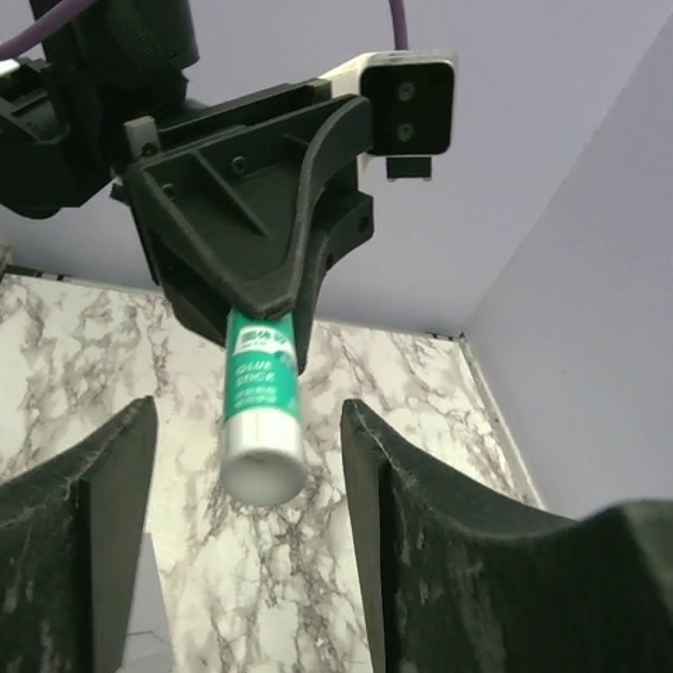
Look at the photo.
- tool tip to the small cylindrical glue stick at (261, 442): 3 centimeters
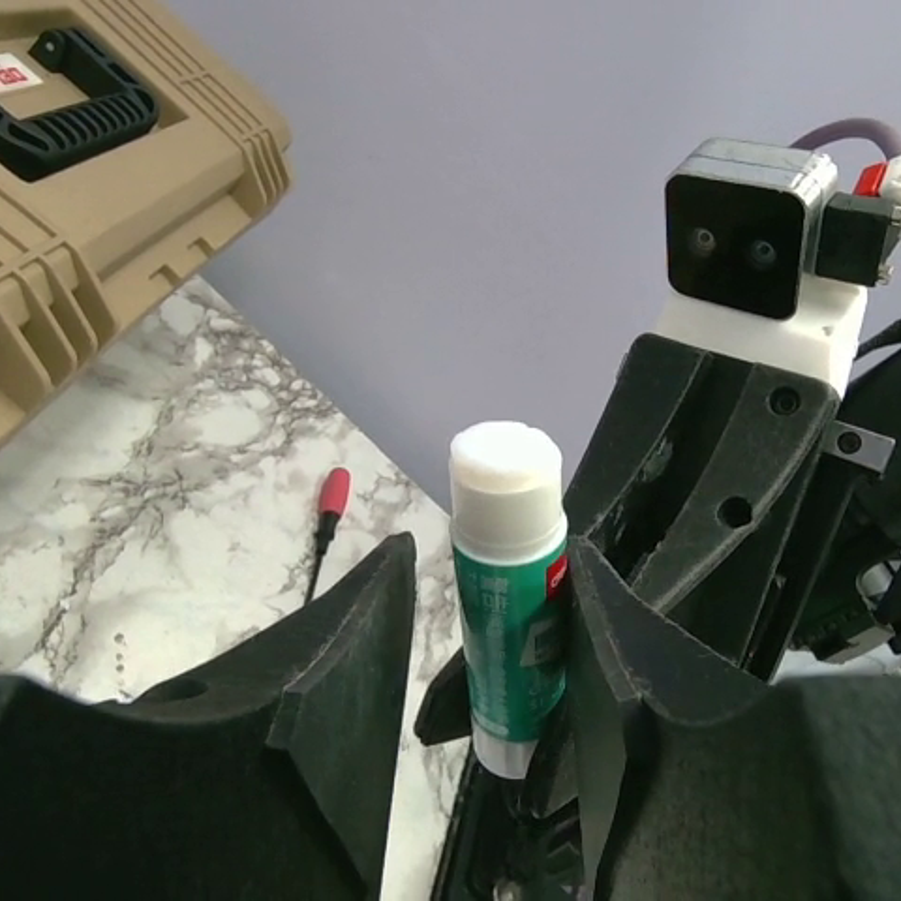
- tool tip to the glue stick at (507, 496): 4 centimeters
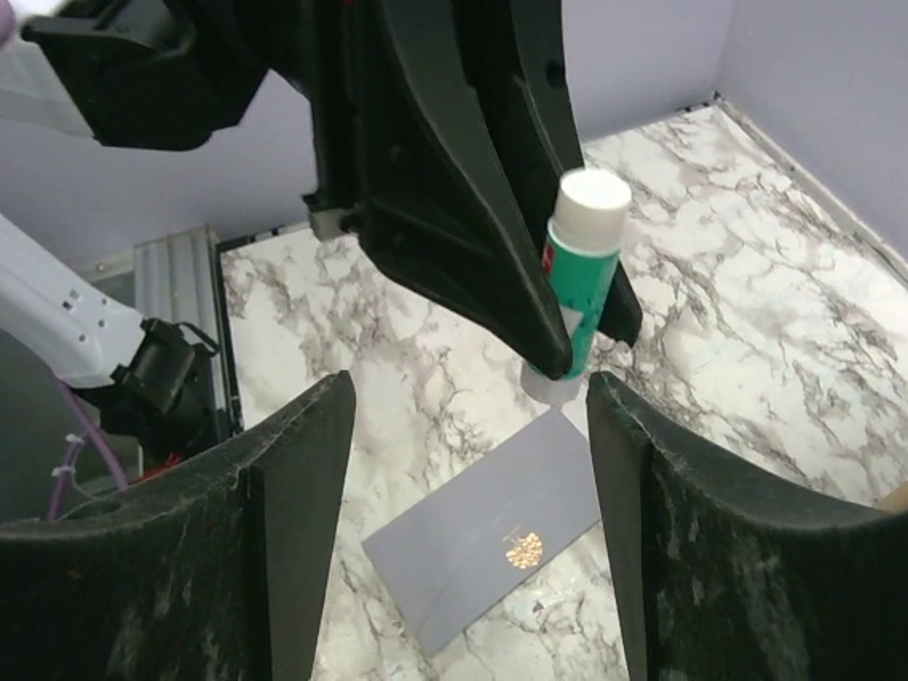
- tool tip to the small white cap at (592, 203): 5 centimeters
